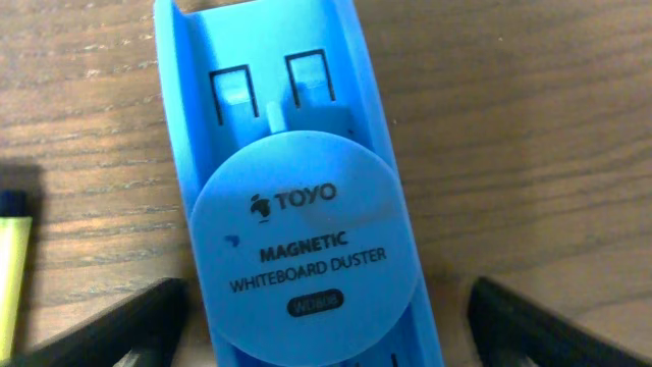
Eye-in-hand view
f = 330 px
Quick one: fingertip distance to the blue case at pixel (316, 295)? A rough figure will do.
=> 1 inch.
